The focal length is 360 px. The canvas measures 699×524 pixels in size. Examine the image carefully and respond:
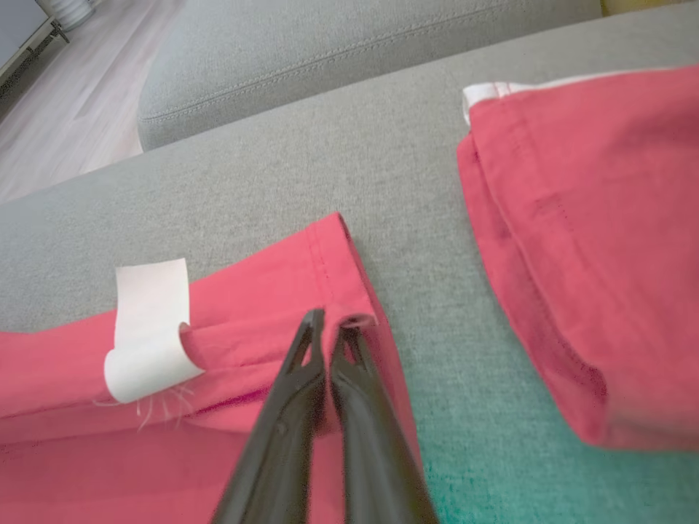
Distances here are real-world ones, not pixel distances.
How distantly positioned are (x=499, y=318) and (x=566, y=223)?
3.9 centimetres

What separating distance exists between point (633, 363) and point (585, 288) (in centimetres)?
2.4

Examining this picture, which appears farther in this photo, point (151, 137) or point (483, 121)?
point (151, 137)

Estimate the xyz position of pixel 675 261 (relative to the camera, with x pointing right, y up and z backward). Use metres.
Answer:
(0.084, 0.000, -0.095)

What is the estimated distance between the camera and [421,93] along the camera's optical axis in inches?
9.24

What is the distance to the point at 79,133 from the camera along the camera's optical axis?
1.362m

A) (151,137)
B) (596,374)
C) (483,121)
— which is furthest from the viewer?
(151,137)

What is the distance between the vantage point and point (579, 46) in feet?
0.748

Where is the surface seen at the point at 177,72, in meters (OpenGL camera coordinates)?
(-0.209, 0.230, -0.435)

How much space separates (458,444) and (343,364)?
59 millimetres

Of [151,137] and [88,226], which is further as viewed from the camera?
[151,137]

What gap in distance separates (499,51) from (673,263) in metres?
0.209

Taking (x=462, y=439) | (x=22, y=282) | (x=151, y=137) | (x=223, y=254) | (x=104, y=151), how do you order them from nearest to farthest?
1. (x=462, y=439)
2. (x=223, y=254)
3. (x=22, y=282)
4. (x=151, y=137)
5. (x=104, y=151)

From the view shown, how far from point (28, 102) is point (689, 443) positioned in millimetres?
2687

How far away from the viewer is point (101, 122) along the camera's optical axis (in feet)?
4.422

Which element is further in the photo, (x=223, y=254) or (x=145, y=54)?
(x=145, y=54)

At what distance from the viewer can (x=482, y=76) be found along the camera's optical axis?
232 millimetres

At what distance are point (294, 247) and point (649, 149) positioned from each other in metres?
0.123

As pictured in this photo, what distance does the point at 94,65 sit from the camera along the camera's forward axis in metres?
1.808

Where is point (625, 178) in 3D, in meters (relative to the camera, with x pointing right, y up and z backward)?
(0.079, 0.024, -0.109)

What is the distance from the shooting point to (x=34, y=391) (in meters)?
0.122

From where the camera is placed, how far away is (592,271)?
101 mm

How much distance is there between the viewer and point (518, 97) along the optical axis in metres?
0.147
